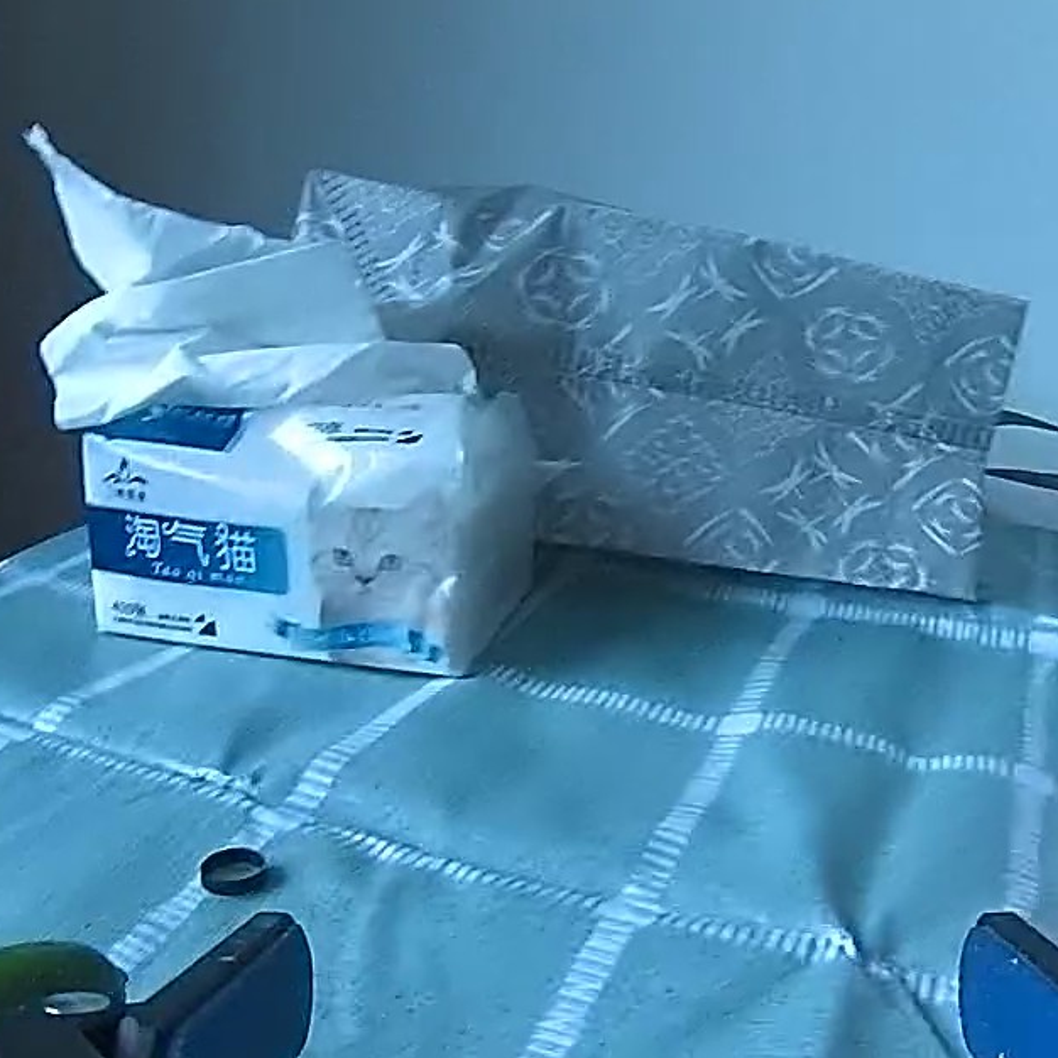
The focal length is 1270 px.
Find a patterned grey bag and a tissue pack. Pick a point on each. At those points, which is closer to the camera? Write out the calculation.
Patterned grey bag: at (732, 401), depth ≈ 47.7 cm
Tissue pack: at (281, 531), depth ≈ 36.7 cm
Compare the depths: 36.7 < 47.7
Closer: tissue pack
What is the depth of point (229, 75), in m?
0.797
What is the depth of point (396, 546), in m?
0.366
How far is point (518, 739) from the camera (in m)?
0.354
